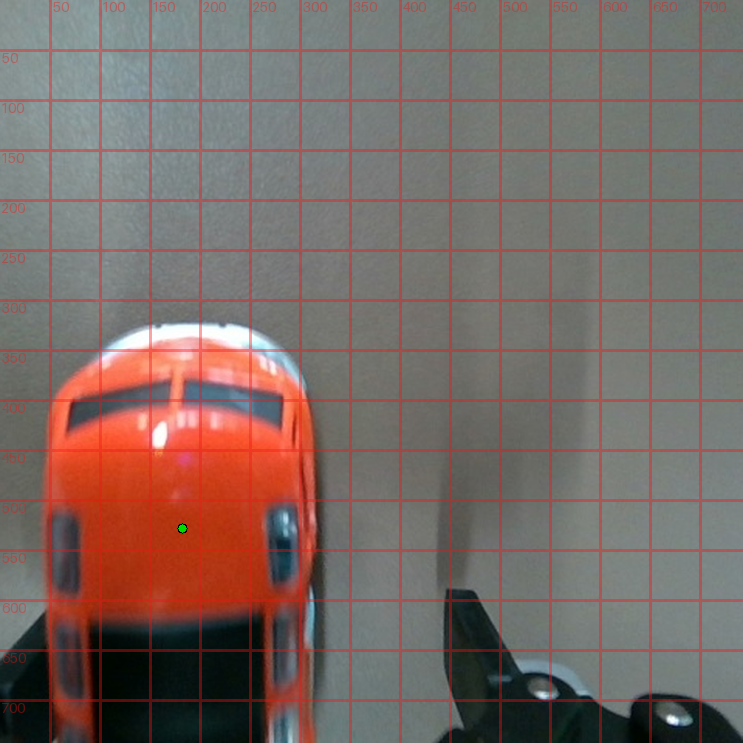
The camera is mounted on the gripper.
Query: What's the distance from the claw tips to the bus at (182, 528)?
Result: roughly 2.6 inches
